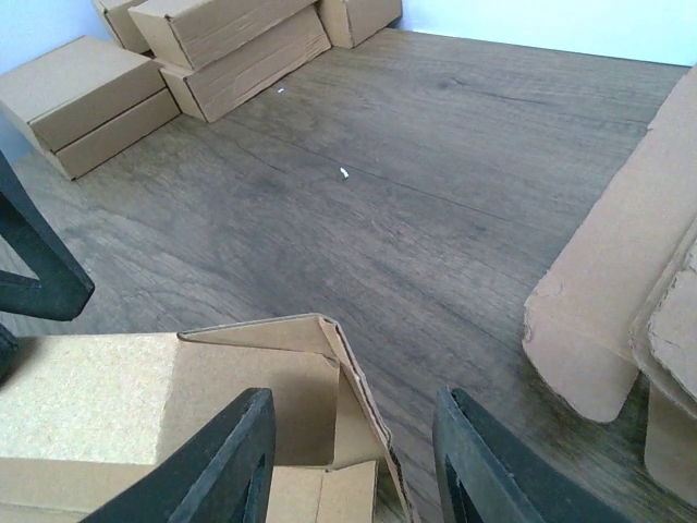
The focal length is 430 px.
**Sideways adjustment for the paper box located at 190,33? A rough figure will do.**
left: 16 cm

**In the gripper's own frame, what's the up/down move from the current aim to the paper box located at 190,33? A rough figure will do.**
up: 10 cm

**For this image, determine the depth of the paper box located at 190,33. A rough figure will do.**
~40 cm

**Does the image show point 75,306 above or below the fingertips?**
above

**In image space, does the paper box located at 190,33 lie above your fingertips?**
yes

